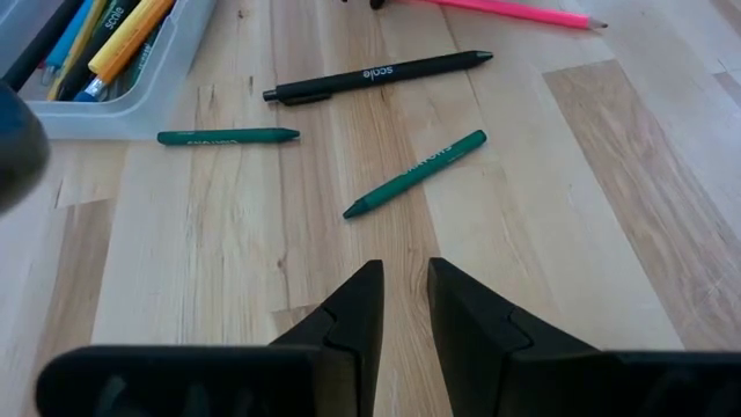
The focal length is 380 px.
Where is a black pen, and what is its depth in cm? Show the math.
Position in the image: (376, 74)
Edge pixels: (265, 99), (492, 57)
Apparent size = √((492 − 265)² + (99 − 57)²) = 231 px
Real size ≈ 14.6 cm
Distance from the camera = focal length × real size ÷ apparent size = 380 × 14.6 ÷ 231 = 24.0 cm
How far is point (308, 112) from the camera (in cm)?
23.2
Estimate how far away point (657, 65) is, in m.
0.223
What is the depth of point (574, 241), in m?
0.178
